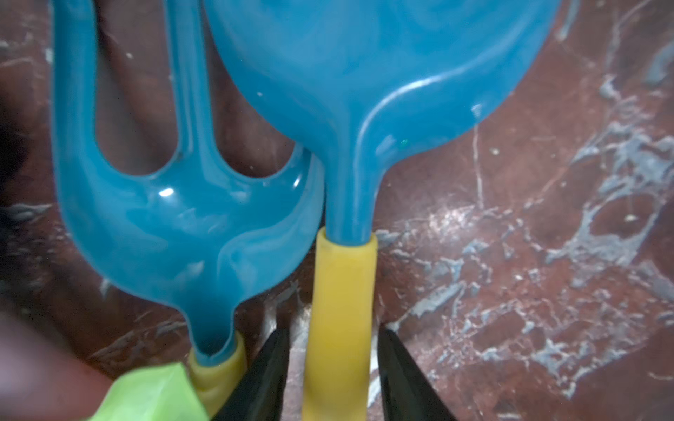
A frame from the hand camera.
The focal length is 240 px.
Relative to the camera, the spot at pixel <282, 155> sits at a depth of 3.0 in.
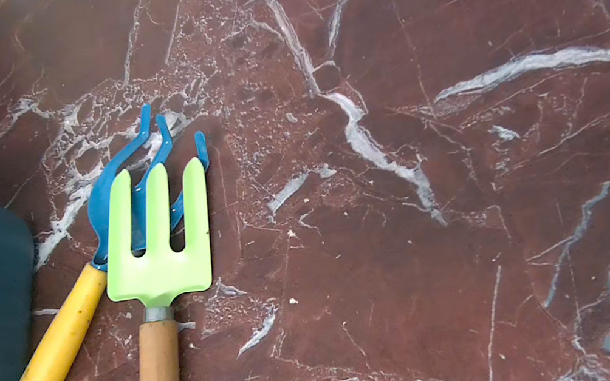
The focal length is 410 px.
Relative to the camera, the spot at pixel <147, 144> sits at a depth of 12.9 in.
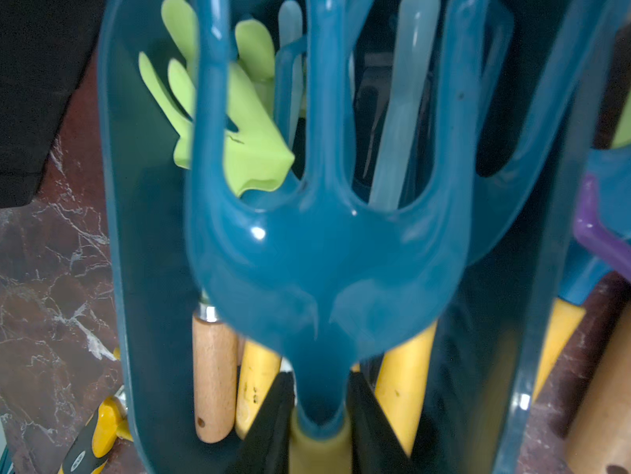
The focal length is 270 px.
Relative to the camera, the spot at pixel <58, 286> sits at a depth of 10.2 in.
